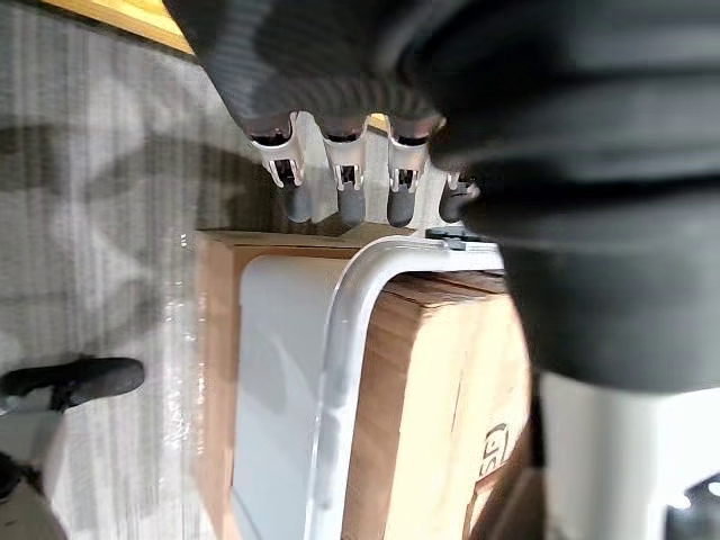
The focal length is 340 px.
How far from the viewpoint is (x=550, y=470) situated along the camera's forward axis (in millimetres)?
62

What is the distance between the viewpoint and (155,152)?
52.1 centimetres

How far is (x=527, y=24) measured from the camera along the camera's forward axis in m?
0.046

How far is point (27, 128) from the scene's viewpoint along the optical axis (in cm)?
42.9

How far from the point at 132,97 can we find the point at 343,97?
0.577 m

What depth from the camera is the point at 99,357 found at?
1.732 feet

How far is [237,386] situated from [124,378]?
0.224 m

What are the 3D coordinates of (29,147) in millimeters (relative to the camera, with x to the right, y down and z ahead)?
(-446, -169, 435)

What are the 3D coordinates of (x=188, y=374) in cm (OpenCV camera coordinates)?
(-33.2, 17.4, 61.4)

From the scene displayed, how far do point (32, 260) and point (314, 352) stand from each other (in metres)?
0.468

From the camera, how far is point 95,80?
46.0 centimetres

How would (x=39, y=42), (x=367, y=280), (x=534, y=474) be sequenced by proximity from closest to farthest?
(x=534, y=474) → (x=367, y=280) → (x=39, y=42)

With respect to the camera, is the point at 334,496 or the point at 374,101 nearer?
the point at 374,101

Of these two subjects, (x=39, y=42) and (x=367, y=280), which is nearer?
(x=367, y=280)

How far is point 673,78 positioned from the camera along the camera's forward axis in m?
0.042

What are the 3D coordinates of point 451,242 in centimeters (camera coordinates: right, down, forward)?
(6.8, -3.0, 28.6)

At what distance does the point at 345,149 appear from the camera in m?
0.128

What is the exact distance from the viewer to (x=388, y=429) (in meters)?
0.283

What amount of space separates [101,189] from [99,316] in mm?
192

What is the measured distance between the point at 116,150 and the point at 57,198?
102 millimetres

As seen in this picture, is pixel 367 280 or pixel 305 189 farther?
pixel 367 280

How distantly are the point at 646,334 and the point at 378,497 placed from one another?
30.2 cm

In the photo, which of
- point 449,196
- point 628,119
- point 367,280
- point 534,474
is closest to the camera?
point 628,119
